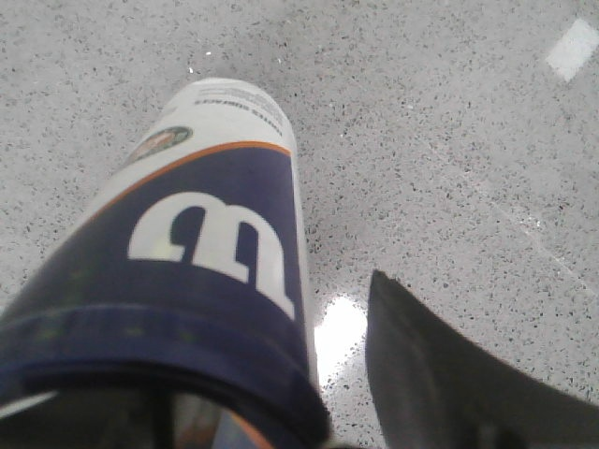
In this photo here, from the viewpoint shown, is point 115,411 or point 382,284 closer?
point 115,411

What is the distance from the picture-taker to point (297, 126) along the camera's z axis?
0.29 m

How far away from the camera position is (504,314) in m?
0.29

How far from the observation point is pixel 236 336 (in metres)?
0.08

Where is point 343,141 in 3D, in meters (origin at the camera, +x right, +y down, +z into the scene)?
(0.028, -0.040, 0.294)

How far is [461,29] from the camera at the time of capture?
31.4 cm

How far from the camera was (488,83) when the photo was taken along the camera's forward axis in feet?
1.02

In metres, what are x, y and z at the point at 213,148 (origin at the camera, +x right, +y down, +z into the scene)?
(-0.024, -0.015, 0.127)

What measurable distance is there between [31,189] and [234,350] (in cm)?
24.3

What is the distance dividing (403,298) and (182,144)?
0.07 m

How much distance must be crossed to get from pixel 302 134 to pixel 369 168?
0.05 meters

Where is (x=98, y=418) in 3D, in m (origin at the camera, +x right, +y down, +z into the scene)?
(-0.028, 0.029, 0.063)

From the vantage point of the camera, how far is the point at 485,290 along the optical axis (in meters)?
0.29

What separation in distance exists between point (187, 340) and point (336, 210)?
0.22 meters

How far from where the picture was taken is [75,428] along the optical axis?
0.203 ft

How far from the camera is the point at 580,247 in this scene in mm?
301

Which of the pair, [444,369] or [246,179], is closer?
[444,369]

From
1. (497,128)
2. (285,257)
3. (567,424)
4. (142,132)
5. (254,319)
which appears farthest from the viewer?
(497,128)

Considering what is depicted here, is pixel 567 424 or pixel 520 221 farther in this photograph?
pixel 520 221

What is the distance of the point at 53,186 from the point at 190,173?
7.71 inches

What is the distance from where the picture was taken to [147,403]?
0.07 metres

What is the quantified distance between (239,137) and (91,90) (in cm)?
18.6

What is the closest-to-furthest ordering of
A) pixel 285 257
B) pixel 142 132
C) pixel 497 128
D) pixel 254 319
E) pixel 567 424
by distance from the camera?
pixel 567 424
pixel 254 319
pixel 285 257
pixel 142 132
pixel 497 128
